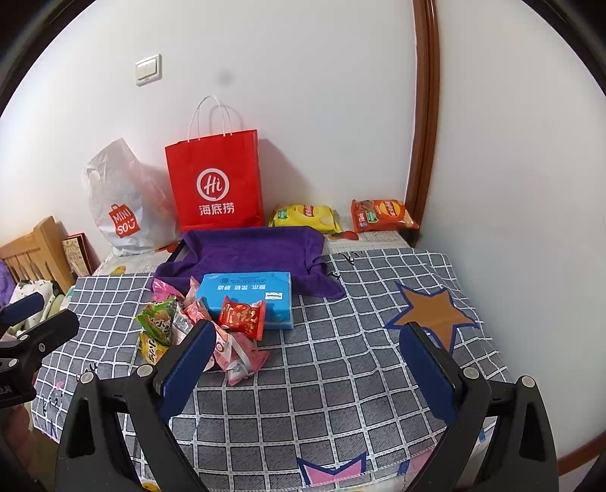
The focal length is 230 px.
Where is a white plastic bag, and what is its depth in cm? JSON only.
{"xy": [131, 209], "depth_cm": 46.3}
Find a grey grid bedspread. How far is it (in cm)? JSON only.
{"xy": [335, 395], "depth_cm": 26.4}
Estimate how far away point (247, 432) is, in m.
0.220
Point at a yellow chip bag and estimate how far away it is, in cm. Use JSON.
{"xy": [318, 217], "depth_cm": 62.4}
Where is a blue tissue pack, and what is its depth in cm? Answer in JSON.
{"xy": [270, 287], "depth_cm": 35.7}
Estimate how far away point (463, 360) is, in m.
0.286
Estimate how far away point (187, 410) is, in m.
0.229
